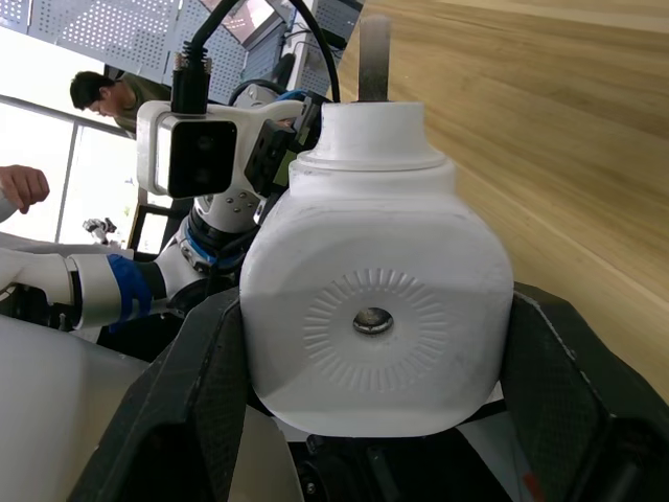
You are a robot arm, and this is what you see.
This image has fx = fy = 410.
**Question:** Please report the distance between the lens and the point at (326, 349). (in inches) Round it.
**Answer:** Somewhere near 3 inches.

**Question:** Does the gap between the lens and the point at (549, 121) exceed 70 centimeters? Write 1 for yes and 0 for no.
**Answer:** 0

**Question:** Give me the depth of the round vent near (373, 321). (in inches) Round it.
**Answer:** Estimated at 3 inches.

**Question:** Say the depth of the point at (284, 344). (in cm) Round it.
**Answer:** Its depth is about 9 centimeters.

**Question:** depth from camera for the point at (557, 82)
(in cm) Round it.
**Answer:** It's about 32 centimeters away.

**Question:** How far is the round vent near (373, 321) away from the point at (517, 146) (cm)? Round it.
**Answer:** That's roughly 32 centimeters.

